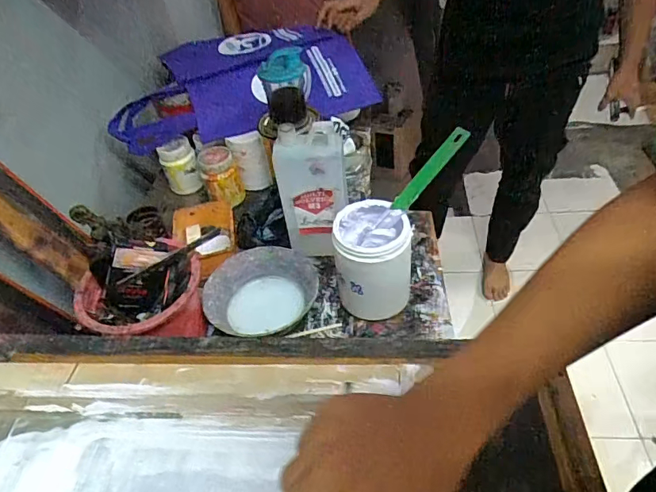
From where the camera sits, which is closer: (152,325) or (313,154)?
(152,325)

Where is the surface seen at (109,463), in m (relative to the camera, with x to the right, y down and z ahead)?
(-0.185, 0.184, 0.406)

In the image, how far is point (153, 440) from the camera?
419 mm

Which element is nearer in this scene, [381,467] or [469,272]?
[381,467]

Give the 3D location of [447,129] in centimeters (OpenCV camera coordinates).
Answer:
(34.8, -33.8, 139.4)

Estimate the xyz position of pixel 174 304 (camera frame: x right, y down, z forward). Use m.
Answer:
(-0.182, 0.069, 0.571)

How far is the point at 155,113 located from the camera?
0.903 meters

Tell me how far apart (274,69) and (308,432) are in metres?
0.611

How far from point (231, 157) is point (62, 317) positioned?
368 millimetres

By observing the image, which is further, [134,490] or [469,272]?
[469,272]

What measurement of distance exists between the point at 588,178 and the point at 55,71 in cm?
193.6

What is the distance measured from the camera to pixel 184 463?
1.324 feet

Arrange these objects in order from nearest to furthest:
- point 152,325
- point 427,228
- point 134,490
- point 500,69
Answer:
point 134,490 → point 152,325 → point 427,228 → point 500,69

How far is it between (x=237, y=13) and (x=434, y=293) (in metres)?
1.218

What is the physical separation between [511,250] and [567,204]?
0.475 meters

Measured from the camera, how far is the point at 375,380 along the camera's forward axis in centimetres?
40.5

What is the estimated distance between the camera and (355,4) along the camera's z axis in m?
1.028

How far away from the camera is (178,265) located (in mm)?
601

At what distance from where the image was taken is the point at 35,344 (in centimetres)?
50.5

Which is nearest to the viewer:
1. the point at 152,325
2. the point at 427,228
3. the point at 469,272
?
the point at 152,325

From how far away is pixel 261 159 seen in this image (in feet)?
2.896

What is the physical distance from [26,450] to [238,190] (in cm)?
55.0

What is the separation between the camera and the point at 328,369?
41.4cm
